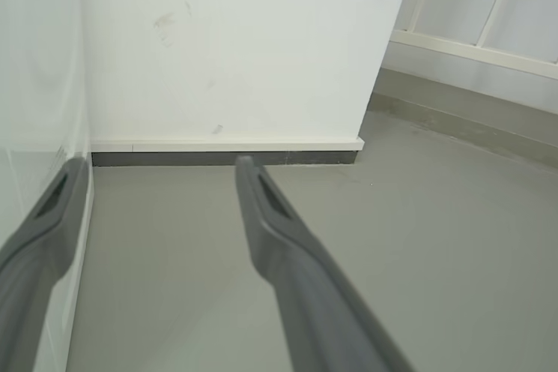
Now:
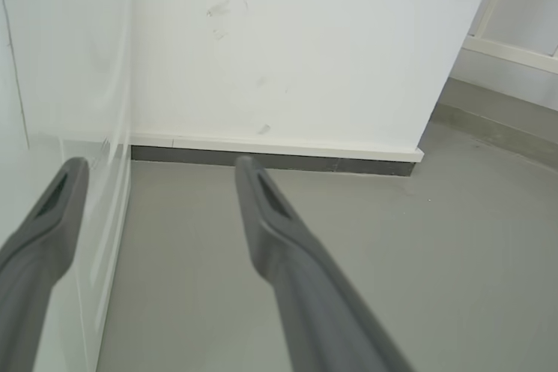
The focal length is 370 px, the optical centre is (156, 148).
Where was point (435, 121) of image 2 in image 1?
[374, 111]
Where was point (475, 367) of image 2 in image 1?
[413, 332]
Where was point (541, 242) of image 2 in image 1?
[471, 215]
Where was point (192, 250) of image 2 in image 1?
[154, 248]
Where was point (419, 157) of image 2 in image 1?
[360, 146]
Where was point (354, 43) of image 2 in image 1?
[292, 45]
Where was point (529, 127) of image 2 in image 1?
[459, 112]
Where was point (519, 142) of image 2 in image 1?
[451, 125]
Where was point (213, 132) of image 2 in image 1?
[170, 135]
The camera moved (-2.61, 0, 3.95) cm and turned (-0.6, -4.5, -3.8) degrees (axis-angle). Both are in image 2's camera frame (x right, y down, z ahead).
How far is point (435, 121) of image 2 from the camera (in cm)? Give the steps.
In image 1: (374, 111)
Lens distortion: too large to triangulate
Estimated depth ≈ 114.5 cm
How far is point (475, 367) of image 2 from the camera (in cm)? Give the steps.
In image 1: (413, 332)
Lens distortion: too large to triangulate
Estimated depth ≈ 51.3 cm
